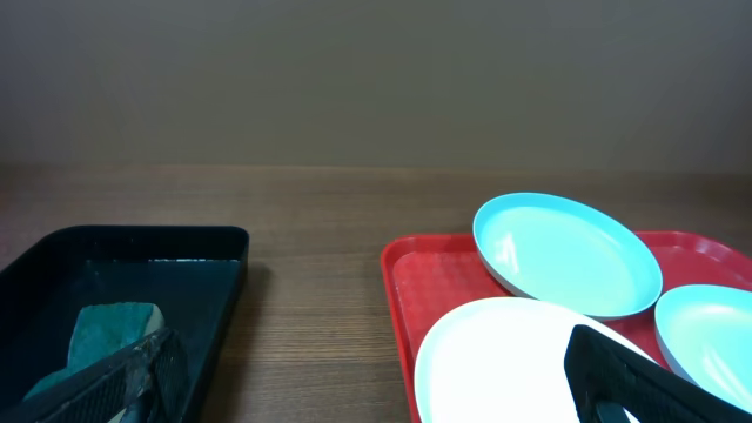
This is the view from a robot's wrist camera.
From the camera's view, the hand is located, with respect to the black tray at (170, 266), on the right.
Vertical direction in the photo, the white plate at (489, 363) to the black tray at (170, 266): up.
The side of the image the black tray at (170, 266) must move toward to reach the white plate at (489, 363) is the right.
